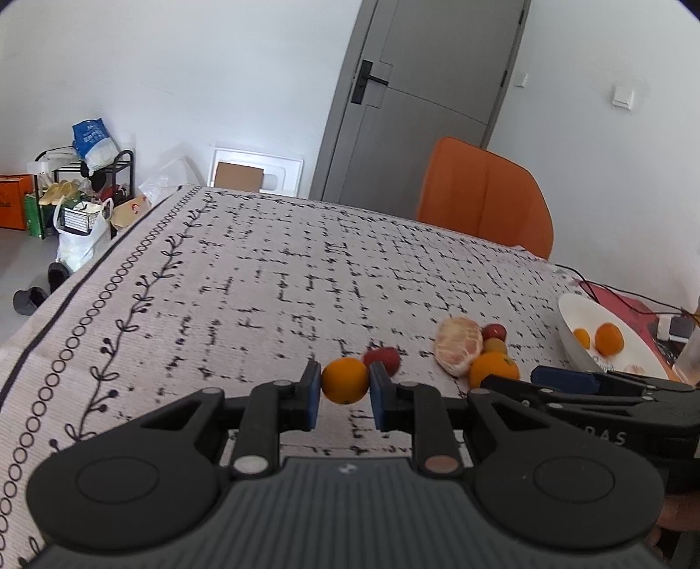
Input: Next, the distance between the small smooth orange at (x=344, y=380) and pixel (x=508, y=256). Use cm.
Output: 48.2
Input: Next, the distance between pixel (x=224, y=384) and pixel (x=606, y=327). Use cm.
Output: 41.4
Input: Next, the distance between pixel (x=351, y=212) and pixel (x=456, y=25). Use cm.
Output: 156.0
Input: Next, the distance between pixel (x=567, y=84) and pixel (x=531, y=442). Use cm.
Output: 160.6
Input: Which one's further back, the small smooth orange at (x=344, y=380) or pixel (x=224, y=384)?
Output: pixel (x=224, y=384)
